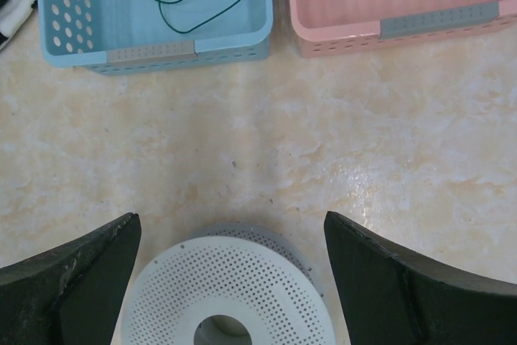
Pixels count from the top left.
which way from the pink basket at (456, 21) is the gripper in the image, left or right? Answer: left
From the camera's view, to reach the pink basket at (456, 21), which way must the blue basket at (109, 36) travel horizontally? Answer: right
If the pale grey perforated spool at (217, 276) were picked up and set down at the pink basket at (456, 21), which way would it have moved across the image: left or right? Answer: right
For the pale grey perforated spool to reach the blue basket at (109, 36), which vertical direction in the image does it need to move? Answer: up
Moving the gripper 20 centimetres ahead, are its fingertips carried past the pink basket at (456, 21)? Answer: yes
